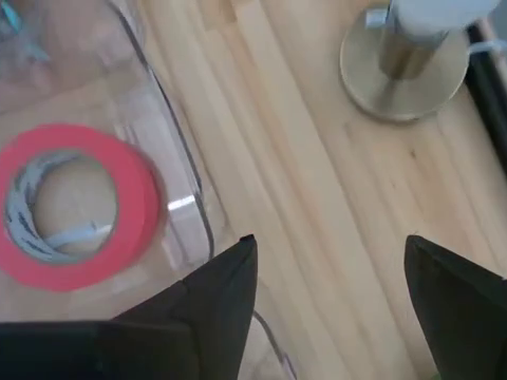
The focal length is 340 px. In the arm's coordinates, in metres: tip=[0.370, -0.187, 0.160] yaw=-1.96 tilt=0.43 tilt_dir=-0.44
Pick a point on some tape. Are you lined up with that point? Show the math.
Tape: at (45, 147)
Going straight down, the gripper lands at: (310, 229)
Gap right in the image ≈ -0.193 m
Gap up in the image ≈ 0.058 m
Image right, in the arm's axes = (cos(yaw), sin(yaw)) = (cos(-1.96), sin(-1.96)) = (-0.379, -0.925)
Image up, in the arm's axes = (-sin(yaw), cos(yaw)) = (0.925, -0.379)
Move = gap right * image right + gap up * image up = -0.193 * (-0.379, -0.925) + 0.058 * (0.925, -0.379) = (0.127, 0.157) m
Target = tip + move = (0.370, -0.187) + (0.127, 0.157) = (0.497, -0.030) m
Length of the move = sqrt(0.127^2 + 0.157^2) = 0.202 m
Lined up (within 0.02 m)? 0.202 >= 0.02, so no
